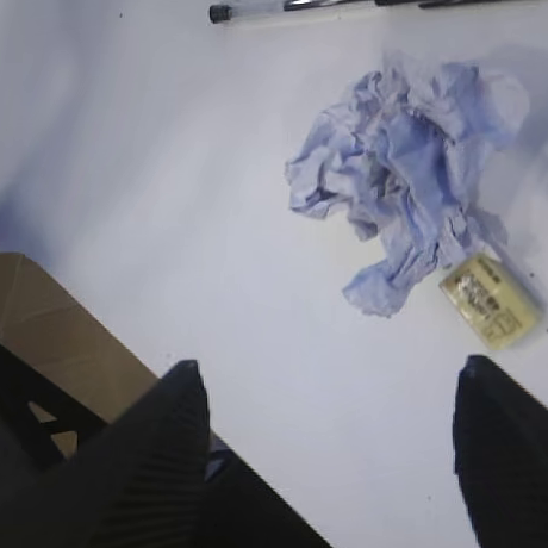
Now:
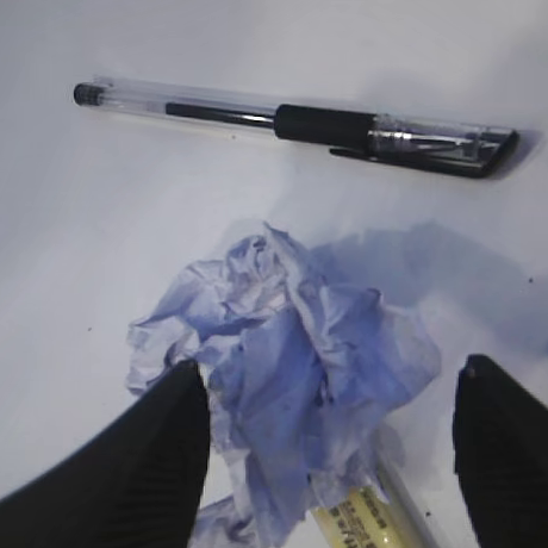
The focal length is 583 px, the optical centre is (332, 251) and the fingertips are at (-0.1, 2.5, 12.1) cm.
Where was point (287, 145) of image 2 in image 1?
[384, 12]
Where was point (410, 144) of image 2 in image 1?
out of view
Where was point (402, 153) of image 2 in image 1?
out of view
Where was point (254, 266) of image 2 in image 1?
[375, 92]
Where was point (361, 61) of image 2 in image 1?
out of view
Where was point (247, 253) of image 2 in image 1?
[368, 86]
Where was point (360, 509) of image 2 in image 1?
[478, 273]
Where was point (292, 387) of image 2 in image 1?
[423, 146]
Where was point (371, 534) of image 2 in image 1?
[489, 290]
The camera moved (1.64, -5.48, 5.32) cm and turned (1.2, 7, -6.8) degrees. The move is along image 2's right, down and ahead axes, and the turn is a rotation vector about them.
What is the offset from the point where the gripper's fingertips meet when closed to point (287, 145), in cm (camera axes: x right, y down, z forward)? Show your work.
Same point in image 1: (384, 12)
Lens distortion: small
Corrected for the turn = (384, 12) rotated by (-1.2, -7, 6.8) degrees = (339, 31)
Shift in y = 31 - 145 = -114 px
Pixels from centre = 31 - 251 = -220 px
Depth = (focal length × move down - pixels from centre × move ahead) / shift = (583 × (-5.48) - (-220) × 5.32) / (-114) = (-3194.84 - (-1170.4)) / (-114) = -2024.44 / (-114) = 17.8 cm
Right of the camera = (x - centre x) × depth / focal length = (287 - 332) × 17.8 / 583 = -1.4 cm
Down from the camera = (y - centre y) × depth / focal length = (145 - 251) × 17.8 / 583 = -3.2 cm
Offset = (right, down, depth) - fingertips = (-1.4, -3.2, 17.8) - (-0.1, 2.5, 12.1) = (-1.3, -5.7, 5.7) cm
Between the fingers? no
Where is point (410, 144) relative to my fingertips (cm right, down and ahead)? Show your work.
Same point in image 1: out of view, so can't triangulate
Estimated depth ≈ 15.6 cm
Right of the camera = (x - centre x) × depth / focal length = (410 - 332) × 15.6 / 583 = 2.1 cm
Down from the camera = (y - centre y) × depth / focal length = (144 - 251) × 15.6 / 583 = -2.9 cm
Offset = (right, down, depth) - fingertips = (2.1, -2.9, 15.6) - (-0.1, 2.5, 12.1) = (2.2, -5.4, 3.5) cm
Between the fingers? no
